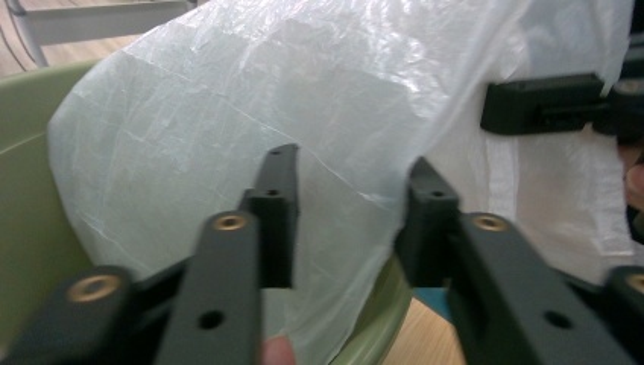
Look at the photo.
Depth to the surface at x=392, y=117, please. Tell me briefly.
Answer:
Somewhere near 4.7 inches.
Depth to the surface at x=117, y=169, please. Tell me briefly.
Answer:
Somewhere near 6.7 inches.
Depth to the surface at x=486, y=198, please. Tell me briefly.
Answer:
Somewhere near 6.2 inches.
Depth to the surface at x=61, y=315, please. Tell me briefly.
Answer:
Somewhere near 2.0 inches.
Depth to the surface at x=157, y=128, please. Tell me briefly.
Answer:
Somewhere near 6.5 inches.
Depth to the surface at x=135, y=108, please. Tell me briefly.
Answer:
Somewhere near 6.7 inches.
